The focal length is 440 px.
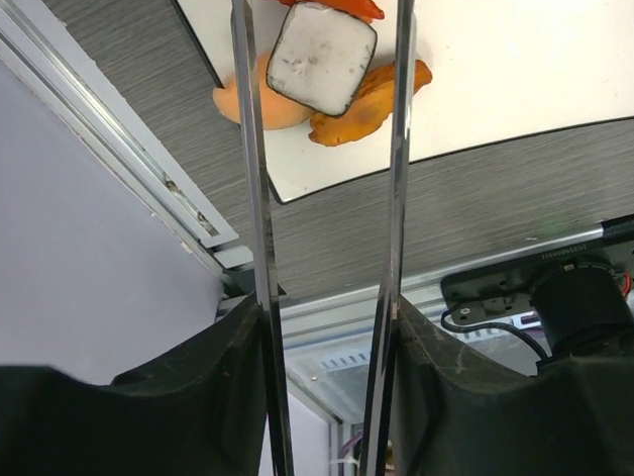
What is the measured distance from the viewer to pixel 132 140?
301mm

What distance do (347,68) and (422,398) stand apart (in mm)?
156

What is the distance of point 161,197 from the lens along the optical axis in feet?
1.119

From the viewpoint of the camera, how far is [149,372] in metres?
0.074

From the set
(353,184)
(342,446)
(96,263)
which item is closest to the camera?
(353,184)

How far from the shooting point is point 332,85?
0.191 metres

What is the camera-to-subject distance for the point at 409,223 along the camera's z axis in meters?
0.321

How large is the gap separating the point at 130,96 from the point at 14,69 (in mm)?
94

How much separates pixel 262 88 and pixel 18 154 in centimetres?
17.4

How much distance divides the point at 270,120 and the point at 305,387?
1.255ft

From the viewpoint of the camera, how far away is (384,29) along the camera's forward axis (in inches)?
8.19

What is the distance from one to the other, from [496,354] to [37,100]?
0.464m

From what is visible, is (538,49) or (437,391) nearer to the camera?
(437,391)

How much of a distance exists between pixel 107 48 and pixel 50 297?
0.155 meters

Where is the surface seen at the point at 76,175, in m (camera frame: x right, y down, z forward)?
(-0.171, -0.045, 0.315)

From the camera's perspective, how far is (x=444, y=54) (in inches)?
8.49

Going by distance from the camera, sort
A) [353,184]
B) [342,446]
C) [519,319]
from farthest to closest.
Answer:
[342,446], [519,319], [353,184]

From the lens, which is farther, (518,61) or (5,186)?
(5,186)

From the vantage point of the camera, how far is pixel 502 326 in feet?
1.262

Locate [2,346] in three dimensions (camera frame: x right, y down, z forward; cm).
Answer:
(-17.1, 5.9, 24.2)

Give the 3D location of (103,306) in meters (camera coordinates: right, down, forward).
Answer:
(-0.150, 0.048, 0.312)

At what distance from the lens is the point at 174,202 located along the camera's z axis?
1.105ft
